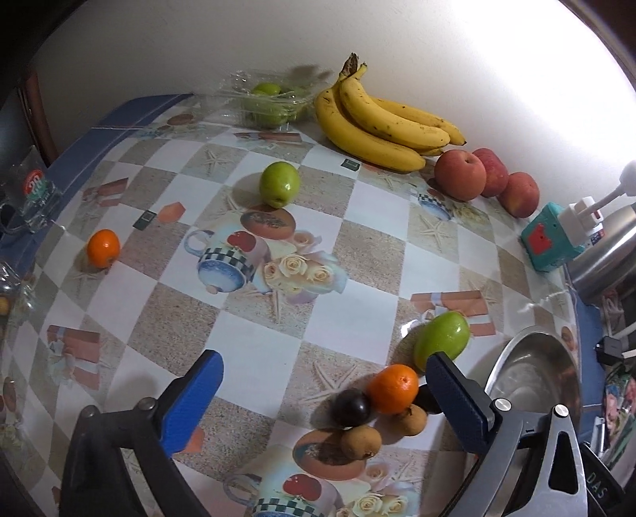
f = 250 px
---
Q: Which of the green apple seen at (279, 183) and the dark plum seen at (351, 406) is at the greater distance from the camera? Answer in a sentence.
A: Depth comparison of the green apple seen at (279, 183) and the dark plum seen at (351, 406): the farther is the green apple.
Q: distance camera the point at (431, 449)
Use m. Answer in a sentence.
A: The distance from the camera to the point at (431, 449) is 0.147 metres.
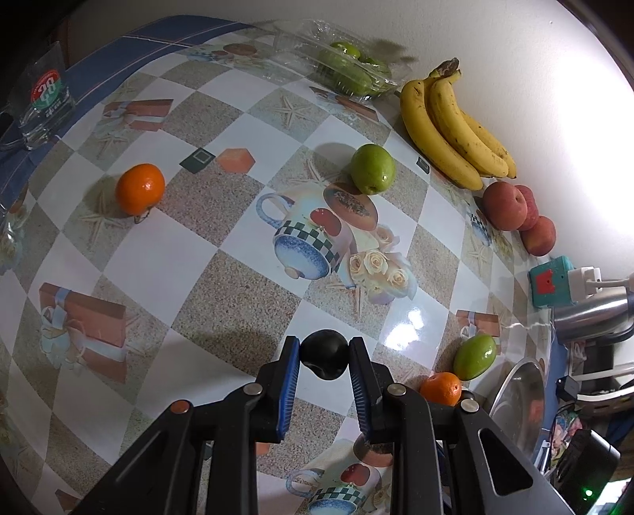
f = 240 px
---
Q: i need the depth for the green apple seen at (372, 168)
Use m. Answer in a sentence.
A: The estimated depth of the green apple seen at (372, 168) from the camera is 0.180 metres.
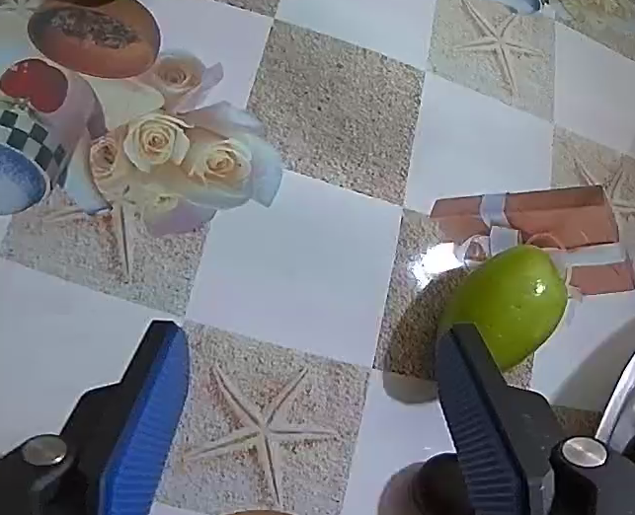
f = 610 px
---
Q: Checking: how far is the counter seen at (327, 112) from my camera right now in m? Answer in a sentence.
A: From the lens, the counter seen at (327, 112) is about 0.229 metres away.
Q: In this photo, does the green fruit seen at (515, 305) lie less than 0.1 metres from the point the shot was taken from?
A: No
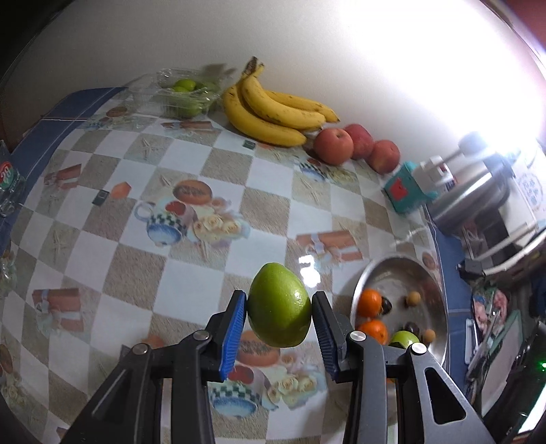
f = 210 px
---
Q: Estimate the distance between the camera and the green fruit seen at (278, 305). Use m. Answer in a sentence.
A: The depth at the green fruit seen at (278, 305) is 0.105 metres.
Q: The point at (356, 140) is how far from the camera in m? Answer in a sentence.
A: Judging by eye, the point at (356, 140) is 0.368 metres from the camera.
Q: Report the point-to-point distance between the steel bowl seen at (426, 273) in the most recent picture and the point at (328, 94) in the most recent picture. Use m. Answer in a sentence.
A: The straight-line distance between the steel bowl seen at (426, 273) in the most recent picture and the point at (328, 94) in the most recent picture is 0.407 metres.
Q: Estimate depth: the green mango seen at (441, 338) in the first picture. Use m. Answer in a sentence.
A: The camera is separated from the green mango seen at (441, 338) in the first picture by 0.159 metres.
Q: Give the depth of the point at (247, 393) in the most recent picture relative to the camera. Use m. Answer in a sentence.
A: Judging by eye, the point at (247, 393) in the most recent picture is 0.169 metres from the camera.
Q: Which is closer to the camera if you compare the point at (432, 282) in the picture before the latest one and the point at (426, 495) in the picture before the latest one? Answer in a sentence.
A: When the point at (432, 282) in the picture before the latest one and the point at (426, 495) in the picture before the latest one are compared by distance to the camera, the closer is the point at (426, 495) in the picture before the latest one.
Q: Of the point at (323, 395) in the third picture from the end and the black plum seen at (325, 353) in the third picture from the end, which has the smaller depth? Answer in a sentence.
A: Out of the point at (323, 395) in the third picture from the end and the black plum seen at (325, 353) in the third picture from the end, closest to the camera is the black plum seen at (325, 353) in the third picture from the end.
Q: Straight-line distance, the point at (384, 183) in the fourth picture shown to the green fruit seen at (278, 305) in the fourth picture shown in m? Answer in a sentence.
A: Taking depth into account, the point at (384, 183) in the fourth picture shown and the green fruit seen at (278, 305) in the fourth picture shown are 0.419 metres apart.
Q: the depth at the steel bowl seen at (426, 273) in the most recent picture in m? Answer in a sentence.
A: The depth at the steel bowl seen at (426, 273) in the most recent picture is 0.288 metres.
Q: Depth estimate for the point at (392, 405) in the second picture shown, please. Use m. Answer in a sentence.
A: The camera is separated from the point at (392, 405) in the second picture shown by 0.070 metres.
